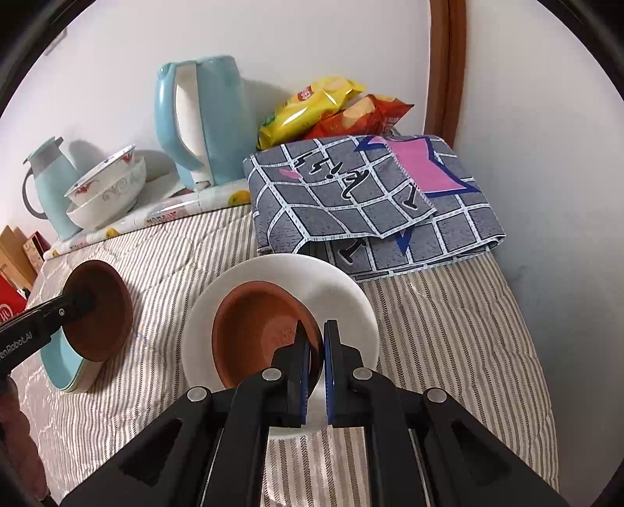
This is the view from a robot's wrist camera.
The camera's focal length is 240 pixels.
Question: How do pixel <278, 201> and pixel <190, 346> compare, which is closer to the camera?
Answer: pixel <190, 346>

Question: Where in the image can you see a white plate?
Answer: <343, 296>

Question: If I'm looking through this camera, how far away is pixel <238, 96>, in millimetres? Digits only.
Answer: 262

